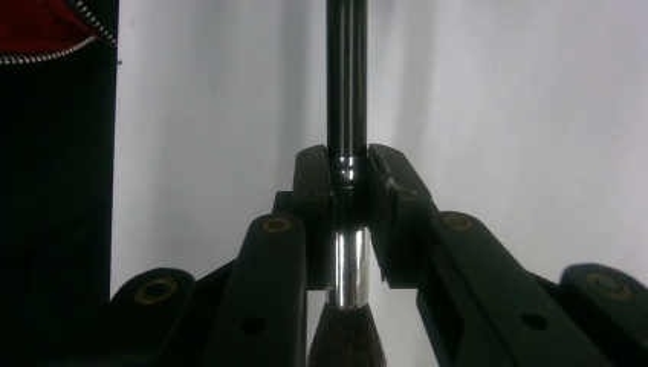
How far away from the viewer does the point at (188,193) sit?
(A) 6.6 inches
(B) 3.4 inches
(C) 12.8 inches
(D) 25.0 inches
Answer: (A)
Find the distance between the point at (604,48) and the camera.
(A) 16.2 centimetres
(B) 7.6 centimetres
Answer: (A)
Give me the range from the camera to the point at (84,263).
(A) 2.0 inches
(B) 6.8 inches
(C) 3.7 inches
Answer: (B)
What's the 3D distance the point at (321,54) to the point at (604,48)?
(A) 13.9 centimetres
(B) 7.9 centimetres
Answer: (A)
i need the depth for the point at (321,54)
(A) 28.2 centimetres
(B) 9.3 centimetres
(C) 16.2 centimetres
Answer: (C)
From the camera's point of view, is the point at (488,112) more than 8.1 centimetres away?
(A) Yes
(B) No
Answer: (A)
